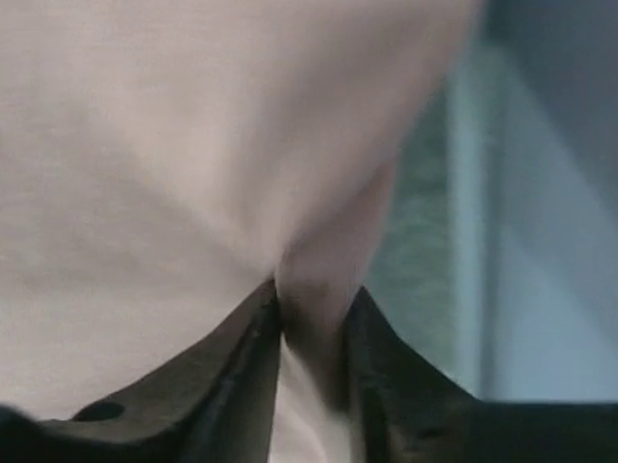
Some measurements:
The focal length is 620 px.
Q1. How far does the camera sit from the surface at x=437, y=124?
A1. 15.7 centimetres

Q2. Checking: how far is the surface at x=95, y=40 from my camera right now?
A2. 13.1 centimetres

Q3. Length of the straight line joining the surface at x=437, y=124 and the surface at x=247, y=301?
A3. 6.8 centimetres

Q4. how far apart the surface at x=95, y=40 and the surface at x=225, y=155
A4. 3.7 centimetres

